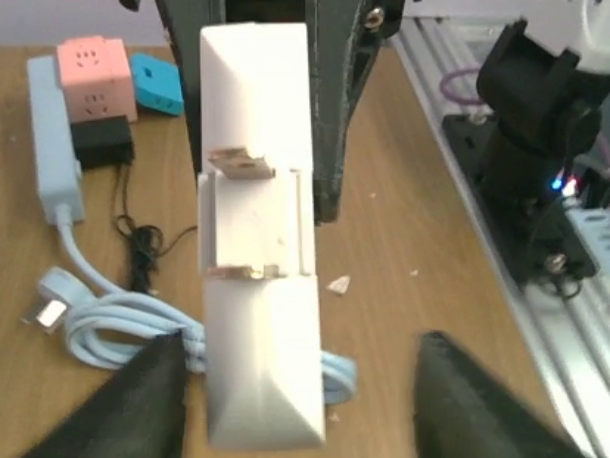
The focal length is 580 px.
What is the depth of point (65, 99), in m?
0.488
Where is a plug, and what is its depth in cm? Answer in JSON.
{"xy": [92, 61], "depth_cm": 51.0}
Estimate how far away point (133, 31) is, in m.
0.687
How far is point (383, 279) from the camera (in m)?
0.432
